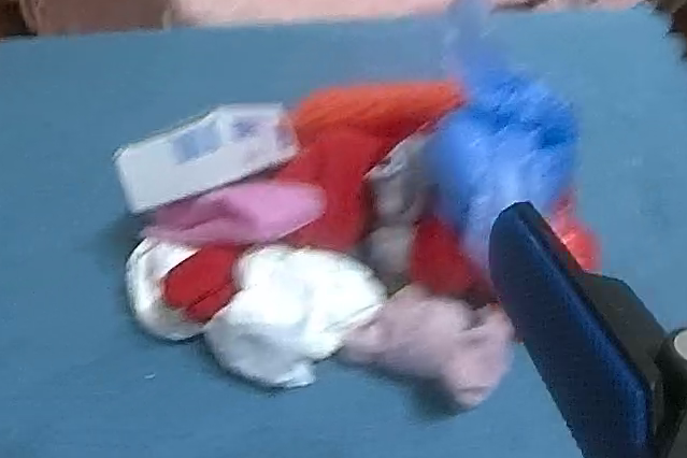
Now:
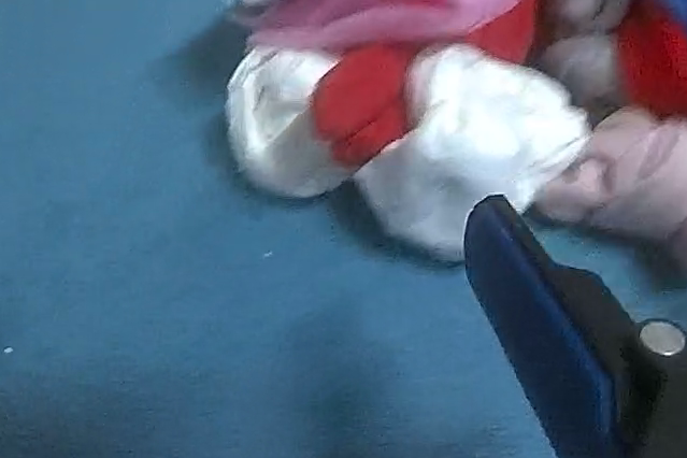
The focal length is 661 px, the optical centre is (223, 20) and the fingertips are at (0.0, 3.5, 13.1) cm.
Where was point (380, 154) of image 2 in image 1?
[214, 316]
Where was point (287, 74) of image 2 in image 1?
[163, 259]
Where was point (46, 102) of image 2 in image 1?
[7, 260]
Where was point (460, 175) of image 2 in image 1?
[257, 334]
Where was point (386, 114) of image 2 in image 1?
[222, 290]
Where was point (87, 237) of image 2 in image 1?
[30, 358]
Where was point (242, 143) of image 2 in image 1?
[136, 302]
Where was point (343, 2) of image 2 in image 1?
[197, 214]
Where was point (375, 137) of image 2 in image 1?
[211, 305]
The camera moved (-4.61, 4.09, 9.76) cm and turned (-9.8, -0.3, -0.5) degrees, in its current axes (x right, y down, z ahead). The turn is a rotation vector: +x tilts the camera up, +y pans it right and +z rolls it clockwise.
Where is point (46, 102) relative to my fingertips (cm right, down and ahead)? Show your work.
Match in image 1: (7, 260)
Lens distortion: too large to triangulate
Estimated depth ≈ 26.3 cm
Right of the camera ≈ -7.2 cm
Down from the camera ≈ 3.4 cm
Offset = (right, down, depth) − fingertips = (-7.2, 3.4, 26.3) − (0.0, 3.5, 13.1) = (-7.2, -0.1, 13.2) cm
Between the fingers? no
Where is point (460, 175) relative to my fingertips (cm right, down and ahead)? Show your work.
Match in image 1: (257, 334)
Lens distortion: noticeable, but triangulation still works here
With the camera's turn undone = (257, 334) rotated by (9.8, 0.3, 0.5) degrees = (256, 205)
Parallax in x = 256 − 460 = -204 px
Pixels from centre = 256 − 223 = 33 px
Depth = (focal length × move right − pixels from centre × move ahead) / parallax = (661 × (-4.61) − 33 × 9.76) / (-204) = (-3047.21 − 322.08) / (-204) = -3369.29 / (-204) = 16.5 cm
Right of the camera ≈ 6.3 cm
Down from the camera ≈ 4.1 cm
Offset = (right, down, depth) − fingertips = (6.3, 4.1, 16.5) − (0.0, 3.5, 13.1) = (6.3, 0.6, 3.4) cm
Between the fingers? no
